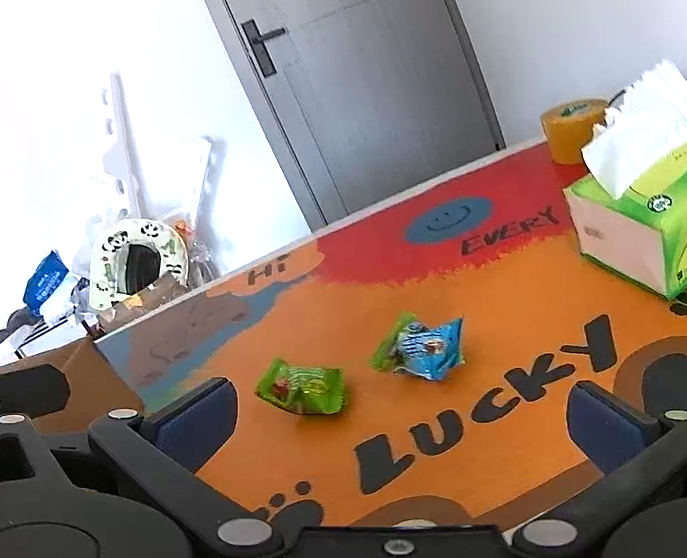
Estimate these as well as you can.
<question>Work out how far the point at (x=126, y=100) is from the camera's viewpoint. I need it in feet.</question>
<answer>about 5.9 ft</answer>
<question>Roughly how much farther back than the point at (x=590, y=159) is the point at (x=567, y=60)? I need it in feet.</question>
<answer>about 2.8 ft</answer>
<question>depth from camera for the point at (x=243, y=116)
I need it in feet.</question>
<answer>about 6.2 ft</answer>
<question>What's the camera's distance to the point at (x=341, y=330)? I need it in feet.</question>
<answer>about 1.4 ft</answer>
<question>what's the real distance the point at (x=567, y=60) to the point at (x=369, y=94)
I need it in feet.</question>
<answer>about 2.9 ft</answer>
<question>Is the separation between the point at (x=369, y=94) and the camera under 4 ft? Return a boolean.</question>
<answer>false</answer>
